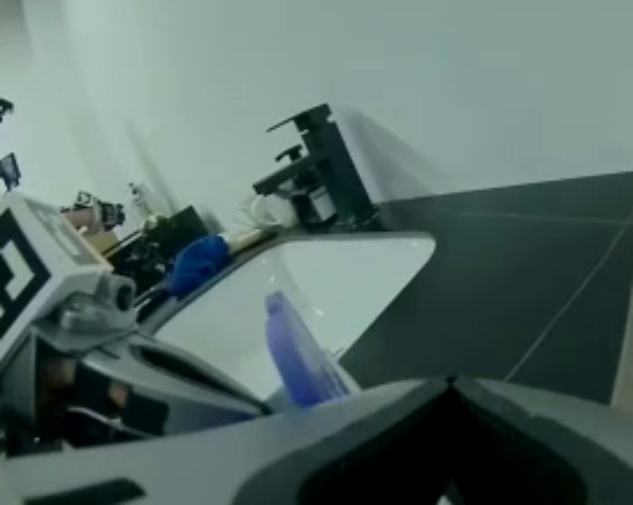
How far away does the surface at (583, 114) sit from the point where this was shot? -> 0.257 metres
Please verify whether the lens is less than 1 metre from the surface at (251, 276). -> yep
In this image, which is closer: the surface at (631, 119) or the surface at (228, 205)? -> the surface at (631, 119)
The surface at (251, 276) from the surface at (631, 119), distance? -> 0.643 metres
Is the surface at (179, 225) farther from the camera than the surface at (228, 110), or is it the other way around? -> the surface at (179, 225)
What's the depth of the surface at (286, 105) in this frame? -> 0.595 metres
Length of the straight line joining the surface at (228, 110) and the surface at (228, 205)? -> 0.296 metres
